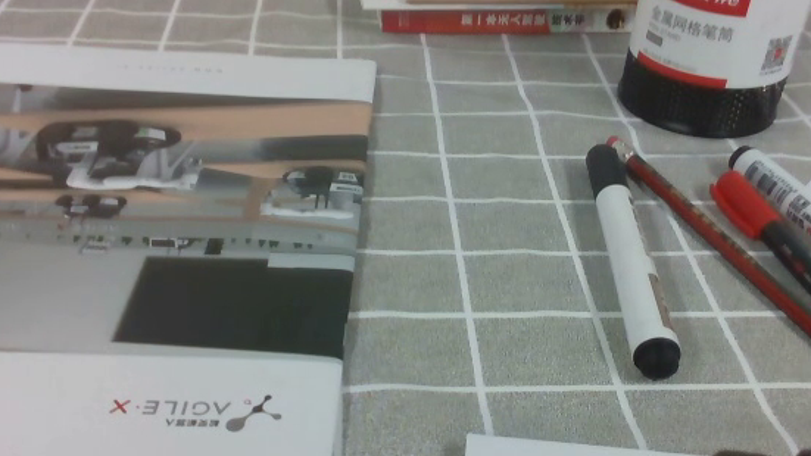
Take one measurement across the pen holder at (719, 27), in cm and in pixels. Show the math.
Physical size ≈ 7.8 cm
Opposite edges: (635, 22), (793, 58)
Apparent size = √((793 - 635)² + (58 - 22)²) = 162 px
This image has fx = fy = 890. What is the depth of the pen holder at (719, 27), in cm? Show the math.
Distance = focal length · physical size / apparent size = 890 · 7.8 / 162 = 42.9 cm
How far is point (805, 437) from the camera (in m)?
0.294
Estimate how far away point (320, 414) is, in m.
0.287
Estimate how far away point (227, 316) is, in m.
0.320
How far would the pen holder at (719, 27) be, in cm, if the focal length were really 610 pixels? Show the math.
Distance = focal length · physical size / apparent size = 610 · 7.8 / 162 = 29.4 cm
